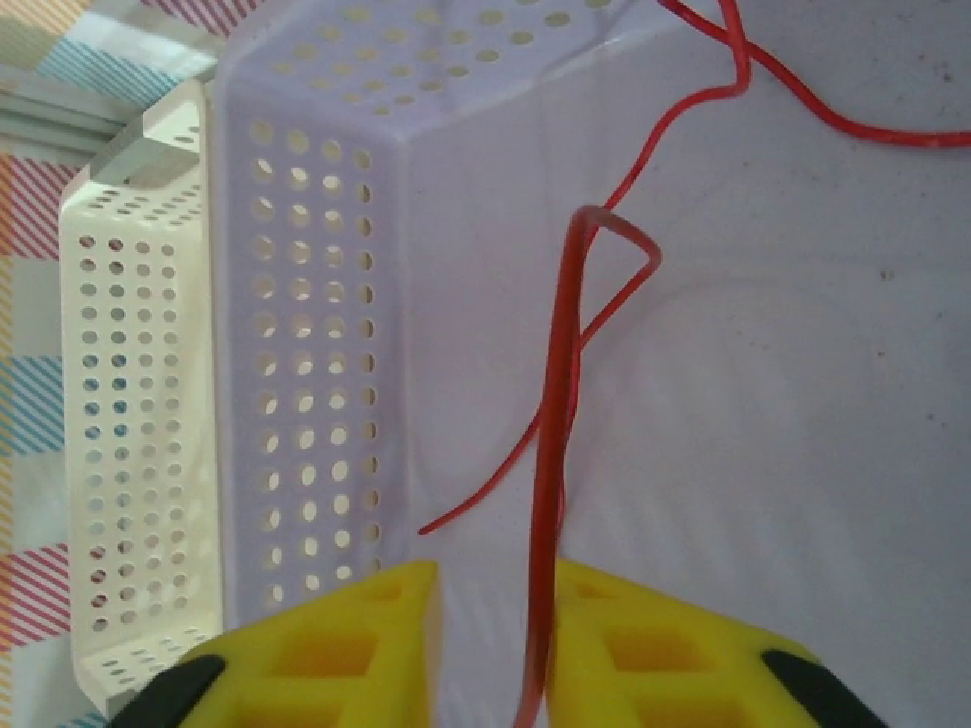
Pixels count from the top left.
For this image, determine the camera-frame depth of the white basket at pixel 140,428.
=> 38.0 cm
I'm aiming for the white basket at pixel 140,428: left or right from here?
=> left
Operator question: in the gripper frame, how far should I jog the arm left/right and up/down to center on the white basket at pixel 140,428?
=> left 22.0 cm / down 13.1 cm
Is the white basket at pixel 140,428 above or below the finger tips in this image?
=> above
